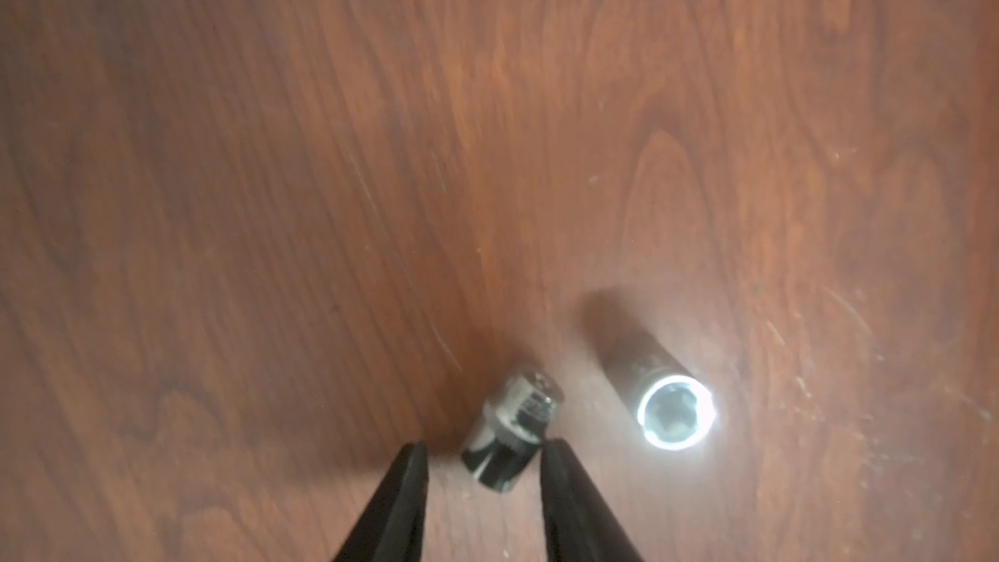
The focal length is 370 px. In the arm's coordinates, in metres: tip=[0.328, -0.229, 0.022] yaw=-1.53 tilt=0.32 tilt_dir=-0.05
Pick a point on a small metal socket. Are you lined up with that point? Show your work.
Small metal socket: at (504, 441)
Spot straight below the gripper: (488, 452)
Error right in the picture ≈ 0.004 m
Error up in the picture ≈ 0.006 m
Picture right, in the arm's axes = (cos(yaw), sin(yaw)) = (cos(-1.53), sin(-1.53)) = (0.041, -0.999)
Picture up, in the arm's axes = (-sin(yaw), cos(yaw)) = (0.999, 0.041)
Move = error right · picture right + error up · picture up = 0.004 · (0.041, -0.999) + 0.006 · (0.999, 0.041) = (0.006, -0.004) m
New position = tip + move = (0.328, -0.229) + (0.006, -0.004) = (0.334, -0.233) m
Distance to move = √(0.006² + (-0.004)²) = 0.007 m
Lined up (within 0.02 m)? 0.007 < 0.02, so yes
